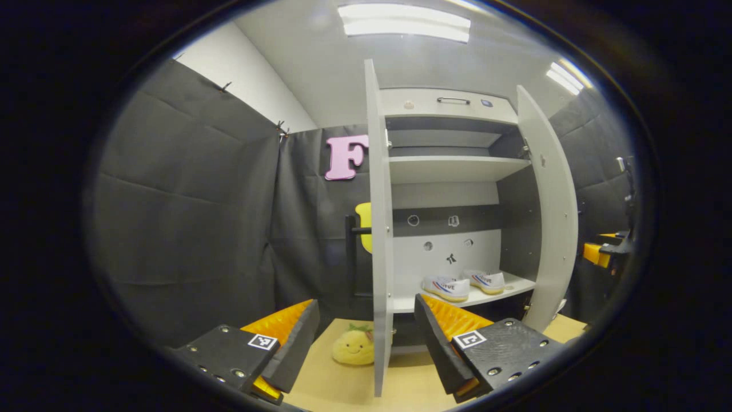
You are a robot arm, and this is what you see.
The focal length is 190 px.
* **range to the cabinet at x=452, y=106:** 47.5cm
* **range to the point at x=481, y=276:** 48.9cm
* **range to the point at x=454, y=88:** 48.1cm
